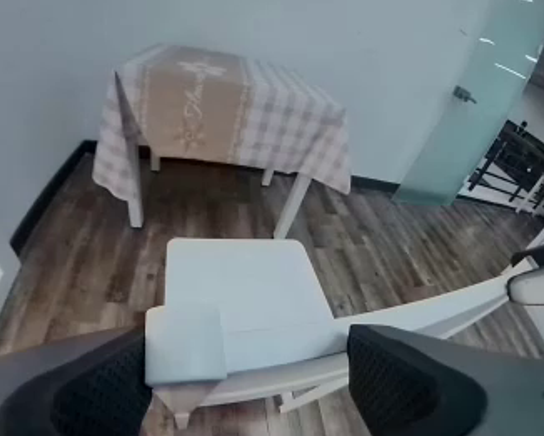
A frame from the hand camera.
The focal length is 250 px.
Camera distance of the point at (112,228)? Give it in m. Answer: 1.06 m
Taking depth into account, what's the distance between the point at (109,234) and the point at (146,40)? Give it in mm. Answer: 1002 mm
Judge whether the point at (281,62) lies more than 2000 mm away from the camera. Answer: no
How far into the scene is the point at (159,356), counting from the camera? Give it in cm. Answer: 7 cm
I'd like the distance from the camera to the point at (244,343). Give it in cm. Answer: 8 cm
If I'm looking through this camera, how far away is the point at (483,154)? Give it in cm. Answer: 193 cm
